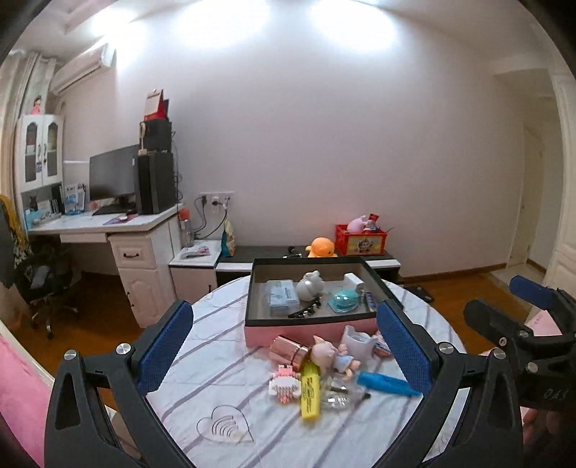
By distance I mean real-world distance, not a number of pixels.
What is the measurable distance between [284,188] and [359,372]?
1336mm

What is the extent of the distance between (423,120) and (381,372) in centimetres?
188.5

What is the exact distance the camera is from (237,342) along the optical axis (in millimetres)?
343

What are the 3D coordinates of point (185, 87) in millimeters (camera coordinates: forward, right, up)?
(1215, -690, 1067)

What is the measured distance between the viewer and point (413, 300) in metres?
0.440

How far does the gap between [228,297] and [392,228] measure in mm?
1558

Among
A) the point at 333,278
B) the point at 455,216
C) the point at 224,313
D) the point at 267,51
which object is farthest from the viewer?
the point at 455,216

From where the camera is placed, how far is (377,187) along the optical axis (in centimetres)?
152.8

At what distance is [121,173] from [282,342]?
157.8 centimetres

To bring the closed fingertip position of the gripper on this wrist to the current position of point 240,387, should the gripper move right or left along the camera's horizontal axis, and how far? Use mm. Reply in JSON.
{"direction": "left", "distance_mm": 59}

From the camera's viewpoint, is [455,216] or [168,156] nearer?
[168,156]

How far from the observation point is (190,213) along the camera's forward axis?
1.495 metres

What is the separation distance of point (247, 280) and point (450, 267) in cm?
225.9

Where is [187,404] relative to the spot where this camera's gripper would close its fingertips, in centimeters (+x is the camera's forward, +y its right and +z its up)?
(8.3, -12.6, -18.9)

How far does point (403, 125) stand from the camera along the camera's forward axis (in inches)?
54.30

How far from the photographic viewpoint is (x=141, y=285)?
1.080m

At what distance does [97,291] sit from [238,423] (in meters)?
2.128

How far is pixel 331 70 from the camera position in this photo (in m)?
1.235

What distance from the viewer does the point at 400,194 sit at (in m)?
1.557

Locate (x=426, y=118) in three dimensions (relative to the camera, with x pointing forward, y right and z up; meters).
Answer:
(1.359, 1.189, 0.974)

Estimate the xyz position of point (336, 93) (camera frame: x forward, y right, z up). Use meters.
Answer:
(1.296, 0.381, 1.010)

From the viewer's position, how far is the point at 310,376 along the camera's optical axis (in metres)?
0.265

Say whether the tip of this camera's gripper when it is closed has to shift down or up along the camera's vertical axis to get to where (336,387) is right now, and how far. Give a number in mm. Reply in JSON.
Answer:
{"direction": "down", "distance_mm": 165}

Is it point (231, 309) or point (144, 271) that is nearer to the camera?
point (231, 309)

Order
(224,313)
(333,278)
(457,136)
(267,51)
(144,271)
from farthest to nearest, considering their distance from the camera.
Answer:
(457,136) > (267,51) > (144,271) > (333,278) > (224,313)

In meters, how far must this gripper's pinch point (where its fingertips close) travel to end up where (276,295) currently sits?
0.311

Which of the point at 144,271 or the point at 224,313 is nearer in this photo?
the point at 224,313
